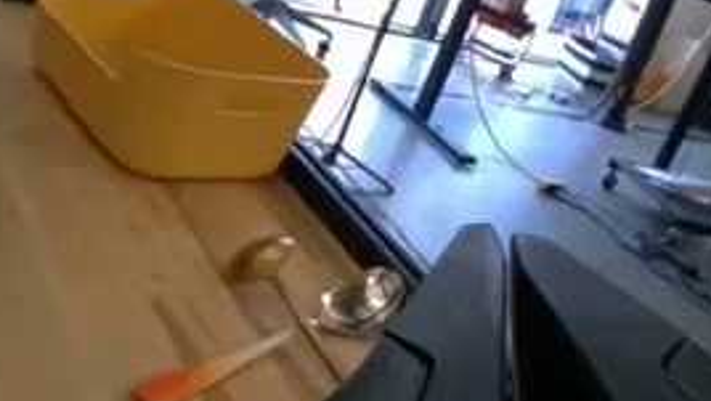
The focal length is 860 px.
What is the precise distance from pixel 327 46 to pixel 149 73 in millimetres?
3483

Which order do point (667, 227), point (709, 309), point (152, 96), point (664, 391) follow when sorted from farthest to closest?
point (667, 227)
point (709, 309)
point (152, 96)
point (664, 391)

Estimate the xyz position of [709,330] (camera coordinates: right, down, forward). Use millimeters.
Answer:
(1184, 435, 2814)

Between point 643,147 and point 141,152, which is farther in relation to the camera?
point 643,147

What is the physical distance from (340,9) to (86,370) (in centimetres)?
373.2

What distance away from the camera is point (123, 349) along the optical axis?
0.392m

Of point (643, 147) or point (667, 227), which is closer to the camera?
point (667, 227)

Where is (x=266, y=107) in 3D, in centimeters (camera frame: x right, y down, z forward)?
(-5.4, -5.8, 53.8)

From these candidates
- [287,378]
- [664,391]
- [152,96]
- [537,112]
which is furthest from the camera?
[537,112]

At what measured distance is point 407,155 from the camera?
128.46 inches

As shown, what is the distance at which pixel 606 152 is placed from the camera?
4.230 m

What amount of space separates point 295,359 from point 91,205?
14.7 cm

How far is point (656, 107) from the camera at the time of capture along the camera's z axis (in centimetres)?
494.6

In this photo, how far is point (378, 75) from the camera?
12.910ft

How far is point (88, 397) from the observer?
0.360 m

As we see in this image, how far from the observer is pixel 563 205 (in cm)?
338.9

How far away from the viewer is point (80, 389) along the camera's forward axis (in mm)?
362

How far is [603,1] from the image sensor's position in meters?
5.121

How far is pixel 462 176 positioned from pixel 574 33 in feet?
7.464

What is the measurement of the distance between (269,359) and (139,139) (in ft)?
0.548

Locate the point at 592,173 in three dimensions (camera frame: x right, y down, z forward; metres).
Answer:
(1.086, -0.120, 3.844)

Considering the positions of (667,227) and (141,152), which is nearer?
(141,152)

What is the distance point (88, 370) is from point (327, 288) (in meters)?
0.156
